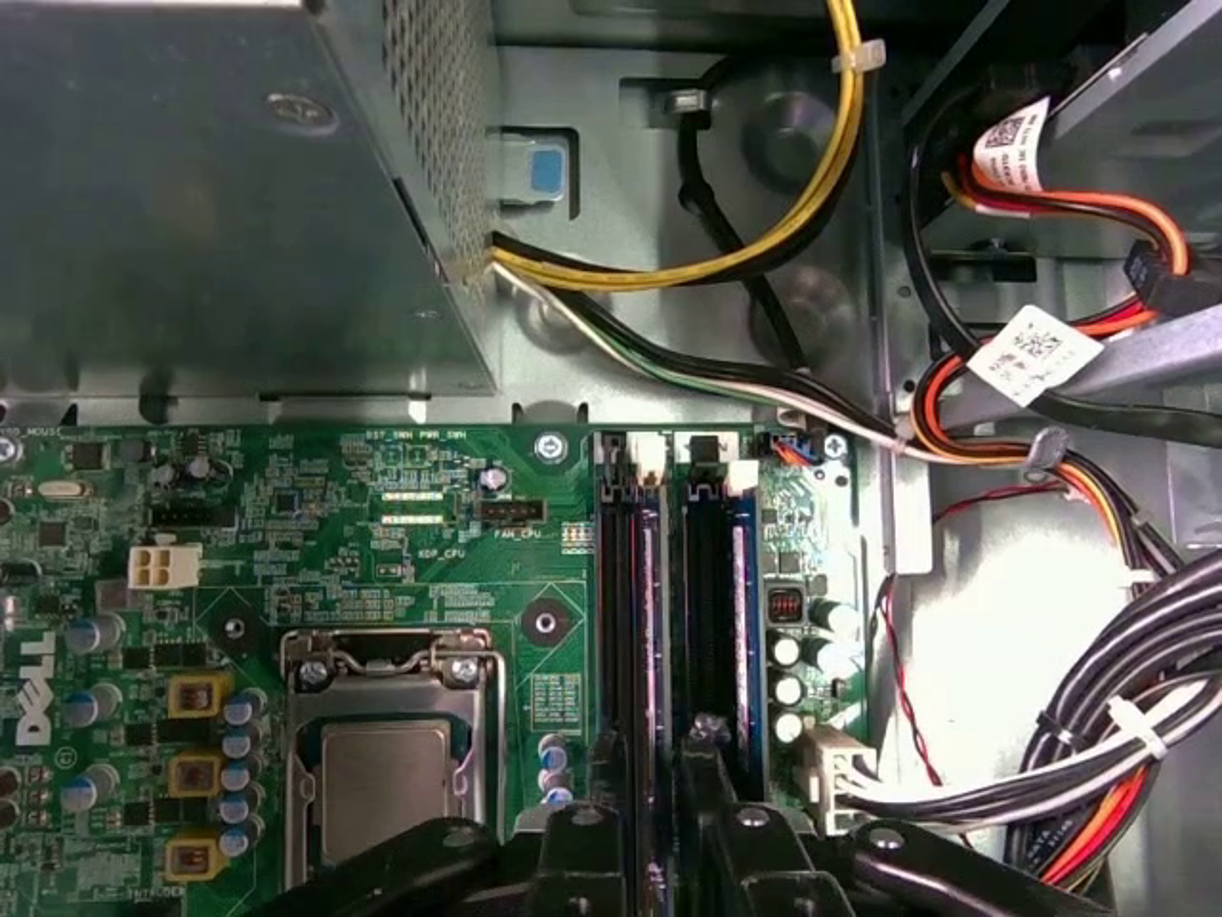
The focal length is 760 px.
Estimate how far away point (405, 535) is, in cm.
18.7
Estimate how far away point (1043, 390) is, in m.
0.131
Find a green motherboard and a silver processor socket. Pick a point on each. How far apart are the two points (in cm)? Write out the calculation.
Green motherboard: pixel (382, 497), depth ≈ 18.7 cm
Silver processor socket: pixel (392, 774), depth ≈ 17.6 cm
Gap across the image ≈ 6.5 cm
Depth gap = 18.7 − 17.6 = 1.1 cm
Total distance = √(gap across the image² + depth gap²) = √(6.5² + 1.1²) = 6.6 cm
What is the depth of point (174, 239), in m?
0.091
